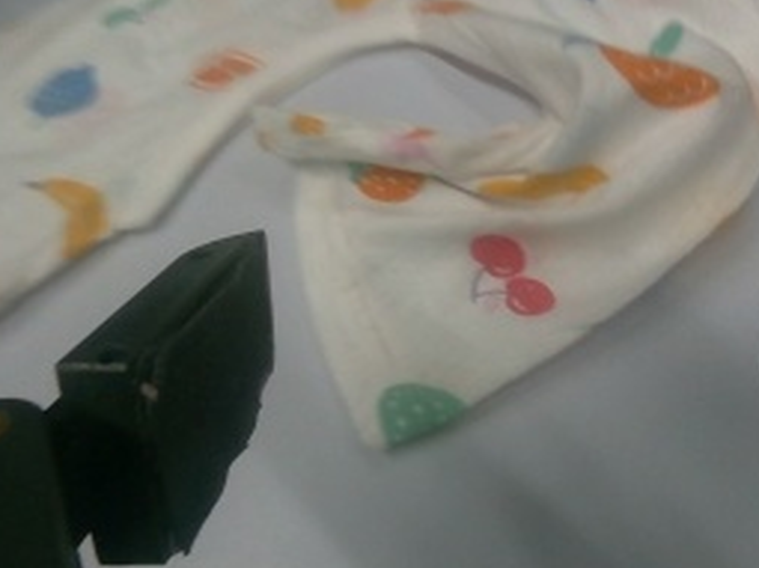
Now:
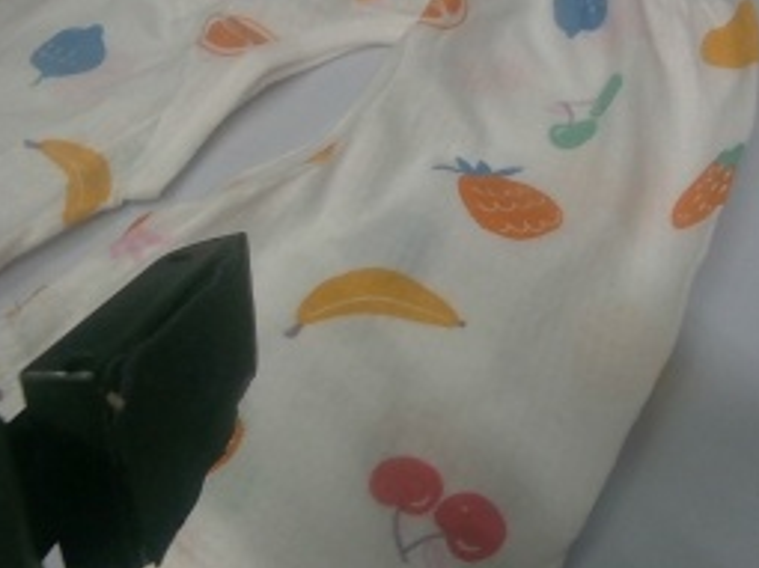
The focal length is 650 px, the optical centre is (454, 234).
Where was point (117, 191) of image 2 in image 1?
[114, 223]
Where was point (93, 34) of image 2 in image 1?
[86, 73]
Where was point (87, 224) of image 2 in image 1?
[88, 257]
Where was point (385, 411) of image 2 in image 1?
[372, 416]
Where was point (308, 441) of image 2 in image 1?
[300, 449]
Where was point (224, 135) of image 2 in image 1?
[212, 159]
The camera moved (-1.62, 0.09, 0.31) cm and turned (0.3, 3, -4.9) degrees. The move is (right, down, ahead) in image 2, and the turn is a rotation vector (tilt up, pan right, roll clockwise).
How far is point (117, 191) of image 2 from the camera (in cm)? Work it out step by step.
Same point in image 1: (114, 223)
Lens distortion: small
Without the rotation = (114, 223) rotated by (-0.3, -3, 4.9) degrees = (72, 195)
Parallax in x = 72 - 117 = -45 px
Pixels from centre = 72 - 454 = -382 px
Depth = (focal length * move right - pixels from centre * move ahead) / parallax = (650 * (-1.62) - (-382) * 0.31) / (-45) = (-1053 - (-118.42)) / (-45) = -934.58 / (-45) = 20.8 cm
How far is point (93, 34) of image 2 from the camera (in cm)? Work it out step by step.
Same point in image 1: (86, 73)
Lens distortion: small
Without the rotation = (86, 73) rotated by (-0.3, -3, 4.9) degrees = (56, 38)
Parallax in x = 56 - 93 = -37 px
Pixels from centre = 56 - 454 = -398 px
Depth = (focal length * move right - pixels from centre * move ahead) / parallax = (650 * (-1.62) - (-398) * 0.31) / (-37) = (-1053 - (-123.38)) / (-37) = -929.62 / (-37) = 25.1 cm
